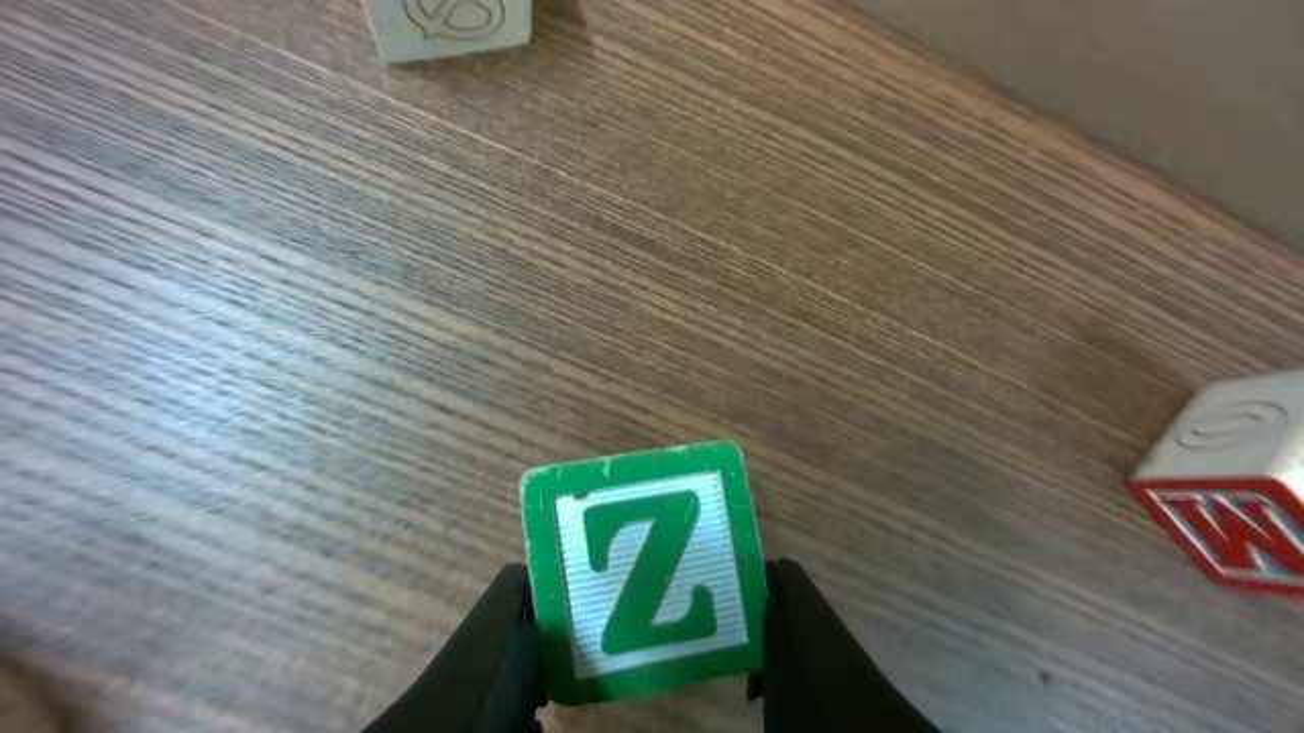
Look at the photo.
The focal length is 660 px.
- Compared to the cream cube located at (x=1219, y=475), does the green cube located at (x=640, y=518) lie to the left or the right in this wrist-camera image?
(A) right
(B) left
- B
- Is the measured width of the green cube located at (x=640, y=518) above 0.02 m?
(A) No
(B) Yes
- B
